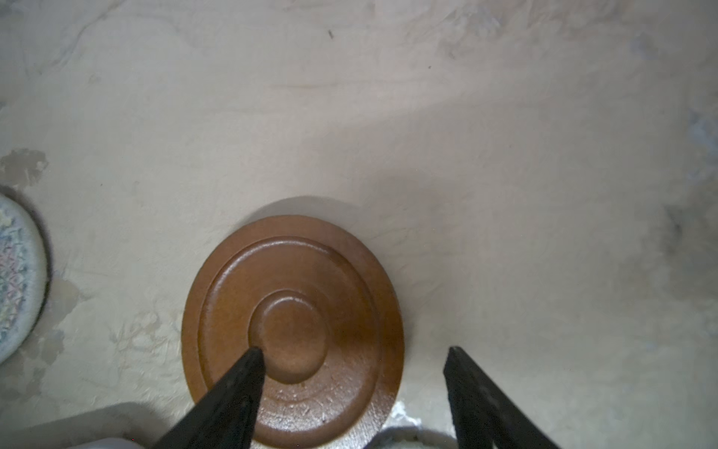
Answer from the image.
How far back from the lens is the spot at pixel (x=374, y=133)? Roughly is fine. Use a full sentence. Relative to the camera, the spot at pixel (x=374, y=133) sits at a depth of 130mm.
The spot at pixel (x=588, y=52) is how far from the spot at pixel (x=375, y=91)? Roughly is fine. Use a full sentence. From the spot at pixel (x=375, y=91) to the spot at pixel (x=588, y=52) it is 101mm.
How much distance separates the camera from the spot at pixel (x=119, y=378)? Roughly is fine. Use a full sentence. As far as I can tell, the spot at pixel (x=119, y=378) is 141mm from the camera.
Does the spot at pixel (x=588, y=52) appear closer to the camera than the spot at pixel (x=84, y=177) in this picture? yes
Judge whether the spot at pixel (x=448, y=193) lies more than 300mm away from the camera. no
